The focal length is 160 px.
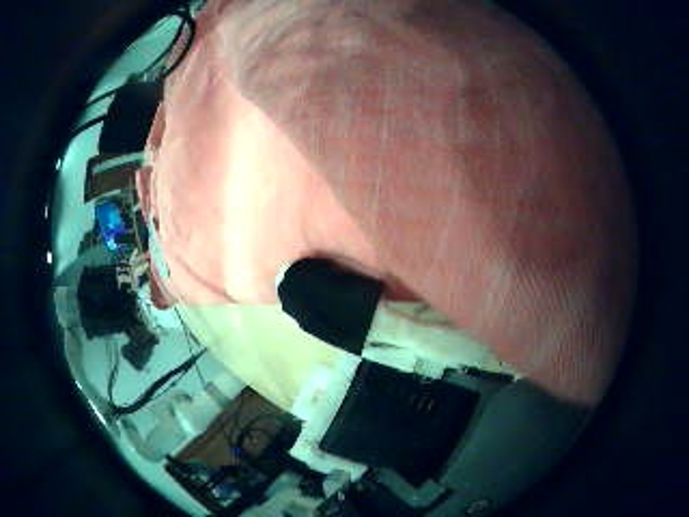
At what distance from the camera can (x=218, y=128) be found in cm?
8.5

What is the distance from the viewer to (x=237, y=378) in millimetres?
390

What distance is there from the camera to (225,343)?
0.249 m
